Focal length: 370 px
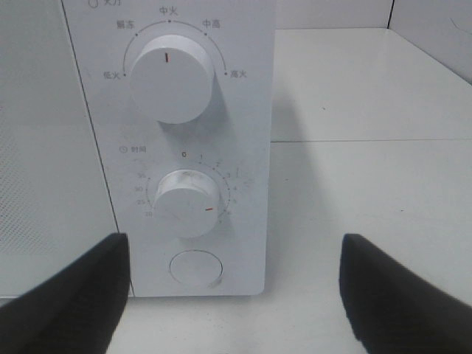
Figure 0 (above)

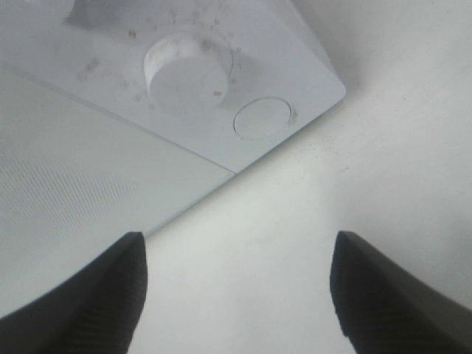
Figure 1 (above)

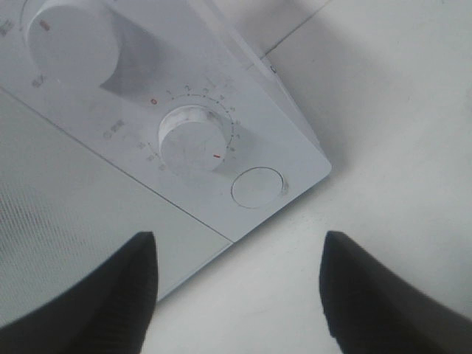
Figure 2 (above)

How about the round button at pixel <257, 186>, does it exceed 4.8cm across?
No.
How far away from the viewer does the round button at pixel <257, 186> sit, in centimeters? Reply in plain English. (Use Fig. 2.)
I'd estimate 24.3cm.
